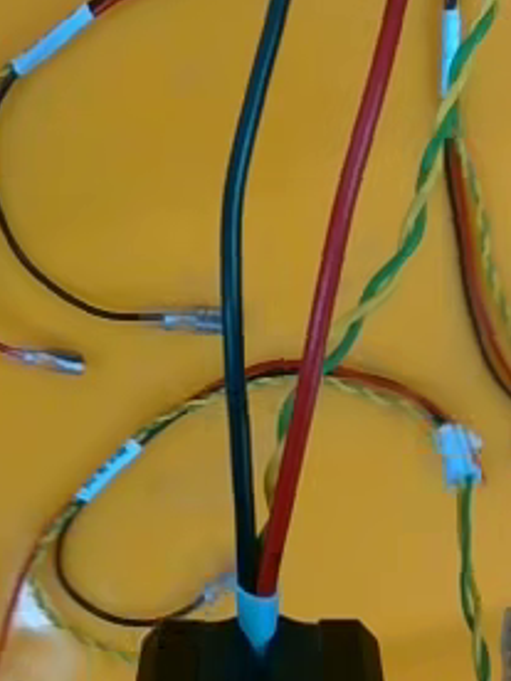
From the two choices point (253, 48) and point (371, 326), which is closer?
point (253, 48)

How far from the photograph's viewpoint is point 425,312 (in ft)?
0.88

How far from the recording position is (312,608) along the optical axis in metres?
0.30

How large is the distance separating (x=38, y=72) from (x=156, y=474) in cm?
11.6

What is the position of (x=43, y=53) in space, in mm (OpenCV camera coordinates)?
(-52, -69, 229)

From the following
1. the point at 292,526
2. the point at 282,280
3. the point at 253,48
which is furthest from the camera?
the point at 292,526

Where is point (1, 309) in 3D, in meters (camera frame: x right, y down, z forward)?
(-0.067, -0.009, 0.260)

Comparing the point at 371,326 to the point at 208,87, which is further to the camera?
the point at 371,326

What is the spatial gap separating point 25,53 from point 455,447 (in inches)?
6.23

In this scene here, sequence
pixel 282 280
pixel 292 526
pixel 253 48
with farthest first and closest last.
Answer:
1. pixel 292 526
2. pixel 282 280
3. pixel 253 48

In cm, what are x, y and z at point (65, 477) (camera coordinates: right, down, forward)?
(-5.3, 3.7, 28.1)

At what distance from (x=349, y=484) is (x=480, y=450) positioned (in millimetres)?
39

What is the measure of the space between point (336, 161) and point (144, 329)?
0.224 feet

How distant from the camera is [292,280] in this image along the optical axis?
0.26m

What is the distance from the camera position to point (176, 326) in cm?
26.0

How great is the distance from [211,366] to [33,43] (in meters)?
0.10

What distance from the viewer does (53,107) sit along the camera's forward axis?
0.24 m

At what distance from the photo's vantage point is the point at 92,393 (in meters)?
0.27

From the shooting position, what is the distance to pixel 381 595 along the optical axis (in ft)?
1.00

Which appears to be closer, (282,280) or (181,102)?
(181,102)

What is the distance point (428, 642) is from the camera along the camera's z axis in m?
0.31

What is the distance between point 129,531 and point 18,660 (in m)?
0.05

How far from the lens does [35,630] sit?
0.987 ft
